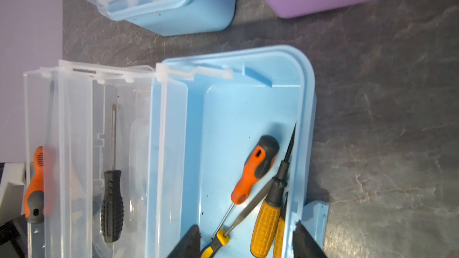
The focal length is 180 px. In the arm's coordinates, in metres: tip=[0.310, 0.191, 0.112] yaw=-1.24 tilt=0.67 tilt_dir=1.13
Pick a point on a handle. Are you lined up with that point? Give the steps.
Handle: pixel (266, 224)
Spot straight below the gripper: (294, 186)
Error right in the image ≈ -0.024 m
Error up in the image ≈ -0.036 m
Image right, in the arm's axes = (cos(yaw), sin(yaw)) = (cos(-1.24), sin(-1.24)) = (0.325, -0.946)
Image up, in the arm's axes = (-sin(yaw), cos(yaw)) = (0.946, 0.325)
Move = error right × image right + error up × image up = -0.024 × (0.325, -0.946) + (-0.036) × (0.946, 0.325) = (-0.042, 0.011) m
New position = tip + move = (0.310, 0.191) + (-0.042, 0.011) = (0.268, 0.202) m
Distance to move = √((-0.042)² + 0.011²) = 0.043 m
Lined up (within 0.02 m)? 0.043 ≥ 0.02, so no
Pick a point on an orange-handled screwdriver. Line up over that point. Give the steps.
Orange-handled screwdriver: pixel (258, 162)
Spot straight below the gripper: (294, 186)
Error right in the image ≈ -0.031 m
Error up in the image ≈ 0.023 m
Image right, in the arm's axes = (cos(yaw), sin(yaw)) = (cos(-1.24), sin(-1.24)) = (0.325, -0.946)
Image up, in the arm's axes = (-sin(yaw), cos(yaw)) = (0.946, 0.325)
Move = error right × image right + error up × image up = -0.031 × (0.325, -0.946) + 0.023 × (0.946, 0.325) = (0.012, 0.037) m
New position = tip + move = (0.310, 0.191) + (0.012, 0.037) = (0.322, 0.228) m
Distance to move = √(0.012² + 0.037²) = 0.039 m
Lined up before the move (within 0.02 m)? 0.039 ≥ 0.02, so no
